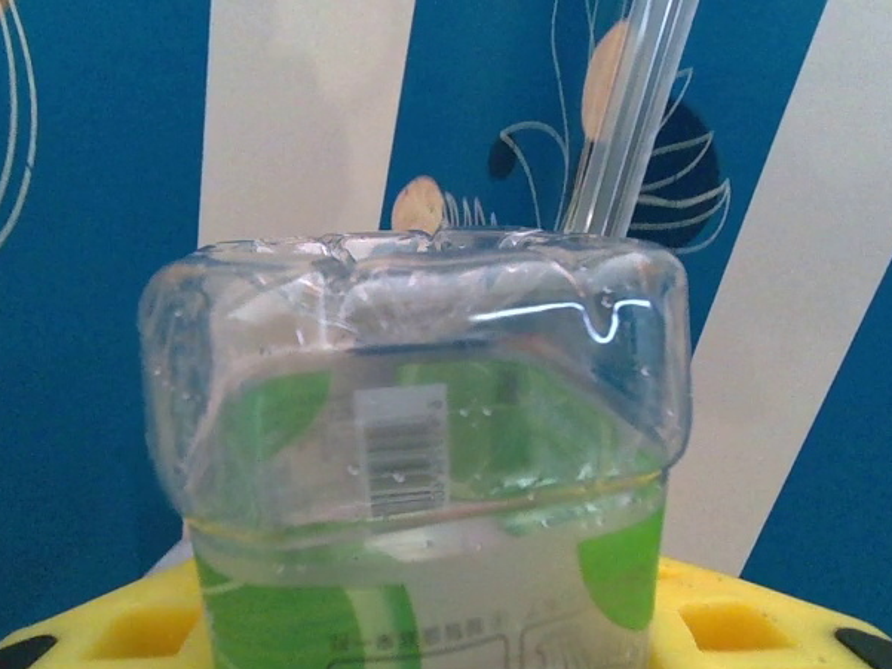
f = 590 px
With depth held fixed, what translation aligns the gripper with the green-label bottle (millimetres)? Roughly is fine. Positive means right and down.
(-3, -33)

